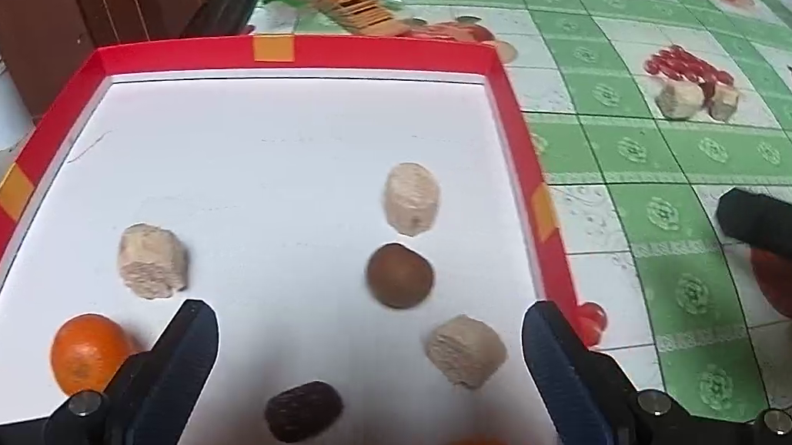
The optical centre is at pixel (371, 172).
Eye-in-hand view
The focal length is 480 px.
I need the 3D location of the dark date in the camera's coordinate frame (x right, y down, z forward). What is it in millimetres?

(-22, 76, 143)

